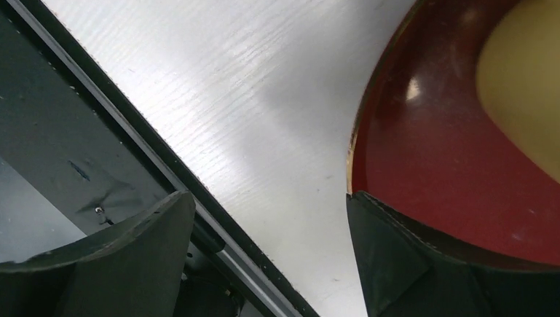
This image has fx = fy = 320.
### Camera distance of point column 351, row 247? Give it in meters. Return JSON.
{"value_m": 0.243}

### Compute the depth of point column 243, row 190 in camera coordinates. Give it in meters. Return JSON.
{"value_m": 0.238}

### What's the camera's distance to point column 276, row 291? Give it in meters. Return JSON.
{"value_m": 0.294}

### How far does point column 250, row 25 lie from the point of view of this shot? Give it in meters. Return JSON.
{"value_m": 0.177}

